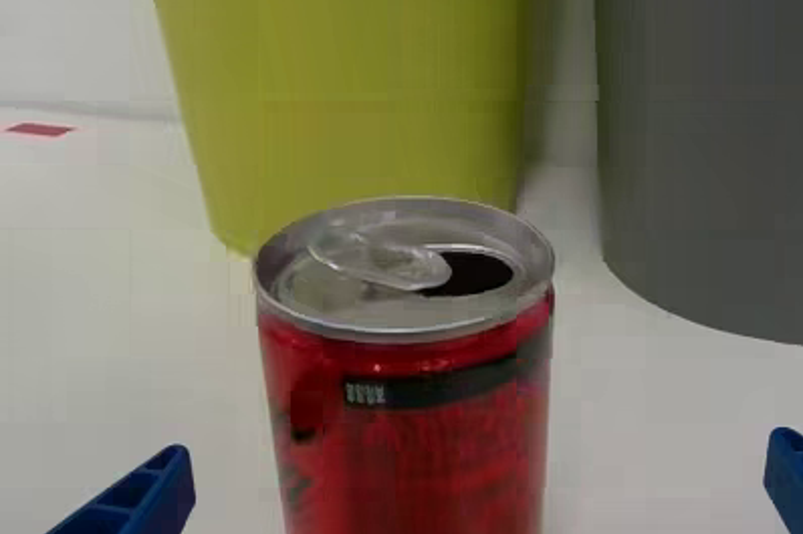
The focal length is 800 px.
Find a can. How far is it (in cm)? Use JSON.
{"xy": [410, 474], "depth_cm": 12.7}
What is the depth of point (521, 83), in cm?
38.3
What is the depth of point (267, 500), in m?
0.23
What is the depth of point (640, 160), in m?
0.31
